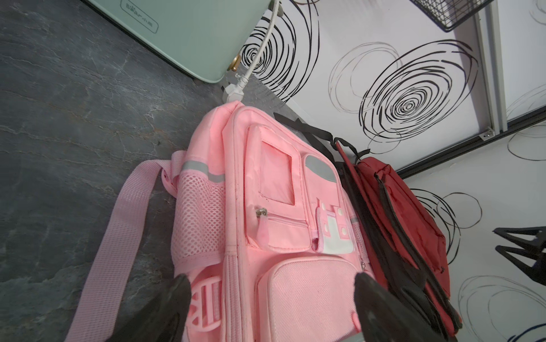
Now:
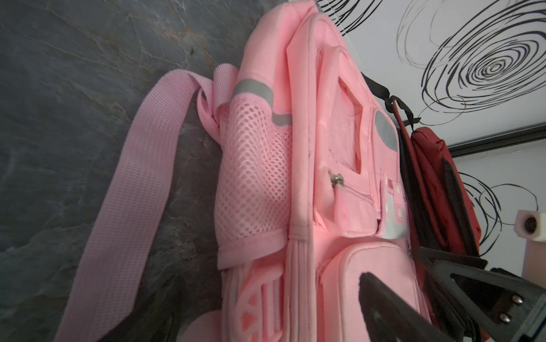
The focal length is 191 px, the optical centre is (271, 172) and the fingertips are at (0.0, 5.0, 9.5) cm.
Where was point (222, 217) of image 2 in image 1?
[174, 246]
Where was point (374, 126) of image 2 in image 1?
[305, 167]
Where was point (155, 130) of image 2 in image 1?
[133, 199]
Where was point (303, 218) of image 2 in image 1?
[231, 240]
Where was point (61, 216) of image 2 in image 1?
[73, 259]
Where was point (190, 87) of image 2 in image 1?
[156, 167]
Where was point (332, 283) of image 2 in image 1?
[263, 286]
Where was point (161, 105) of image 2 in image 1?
[136, 183]
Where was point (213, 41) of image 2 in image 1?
[174, 132]
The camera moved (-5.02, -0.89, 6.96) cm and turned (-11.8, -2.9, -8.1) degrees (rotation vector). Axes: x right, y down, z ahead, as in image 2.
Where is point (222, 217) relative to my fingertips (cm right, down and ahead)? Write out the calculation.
Match in image 1: (174, 246)
Lens distortion: small
With the camera's turn undone = (174, 246) rotated by (11.8, 2.9, 8.1) degrees = (184, 190)
Parallax in x = 184 - 222 = -38 px
Pixels from centre = 184 - 271 = -87 px
Depth = (focal length × move right - pixels from centre × move ahead) / parallax = (191 × (-5.02) - (-87) × 6.96) / (-38) = (-958.82 - (-605.52)) / (-38) = -353.3 / (-38) = 9.3 cm
Right of the camera ≈ -2.4 cm
Down from the camera ≈ 2.0 cm
Offset = (right, down, depth) - fingertips = (-2.4, 2.0, 9.3) - (0.0, 5.0, 9.5) = (-2.4, -3.0, -0.2) cm
Between the fingers? no
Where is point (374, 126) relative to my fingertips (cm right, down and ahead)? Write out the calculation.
Match in image 1: (305, 167)
Lens distortion: small
With the camera's turn undone = (305, 167) rotated by (11.8, 2.9, 8.1) degrees = (319, 133)
Parallax in x = 319 - 374 = -55 px
Pixels from centre = 319 - 271 = 48 px
Depth = (focal length × move right - pixels from centre × move ahead) / parallax = (191 × (-5.02) - 48 × 6.96) / (-55) = (-958.82 - 334.08) / (-55) = -1292.9 / (-55) = 23.5 cm
Right of the camera ≈ 12.7 cm
Down from the camera ≈ -5.3 cm
Offset = (right, down, depth) - fingertips = (12.7, -5.3, 23.5) - (0.0, 5.0, 9.5) = (12.7, -10.3, 14.0) cm
Between the fingers? no
